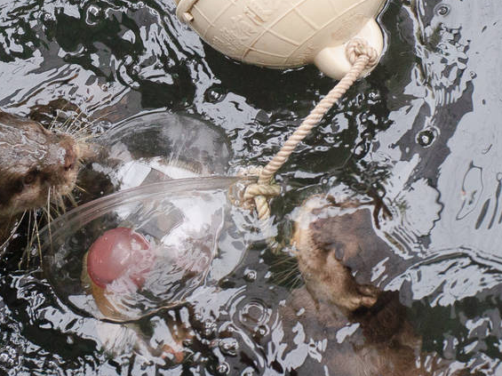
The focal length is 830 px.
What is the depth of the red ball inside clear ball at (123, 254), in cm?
288.5
